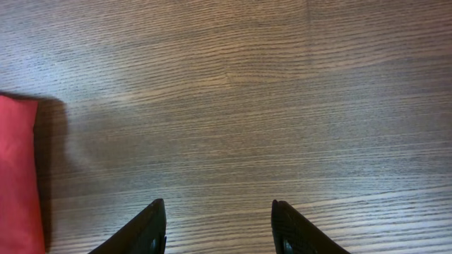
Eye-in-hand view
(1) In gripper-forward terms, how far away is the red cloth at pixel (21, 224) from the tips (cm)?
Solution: 8.3 cm
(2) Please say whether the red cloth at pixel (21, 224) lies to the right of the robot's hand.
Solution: no
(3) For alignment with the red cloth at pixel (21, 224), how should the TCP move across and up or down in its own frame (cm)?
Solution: 19.2 cm to the left; 10.3 cm down
